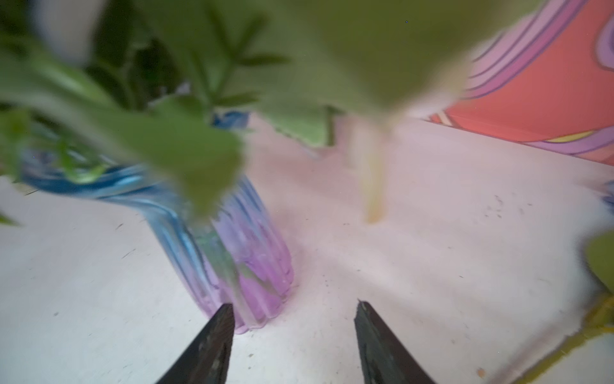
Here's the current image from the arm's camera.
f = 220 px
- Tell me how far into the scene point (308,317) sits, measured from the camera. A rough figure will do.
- 0.23 meters
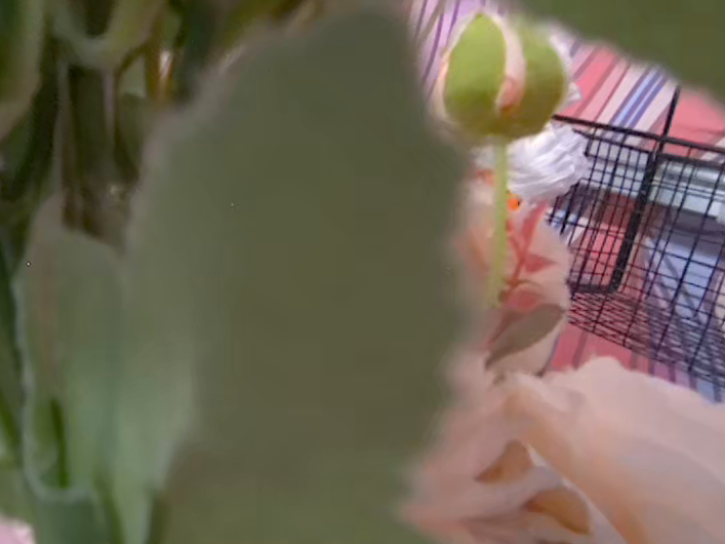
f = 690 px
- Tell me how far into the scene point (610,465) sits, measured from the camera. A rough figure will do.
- 0.16 meters
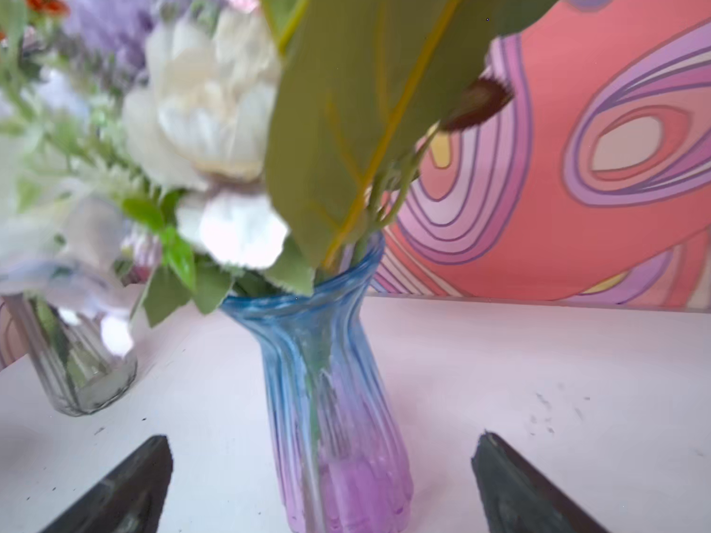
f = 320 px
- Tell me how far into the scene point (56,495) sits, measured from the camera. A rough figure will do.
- 0.29 meters
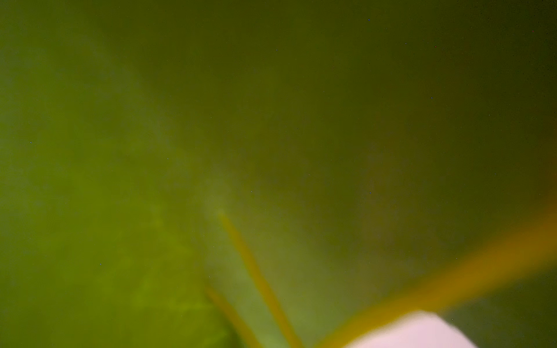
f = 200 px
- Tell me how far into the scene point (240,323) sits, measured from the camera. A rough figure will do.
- 0.06 meters
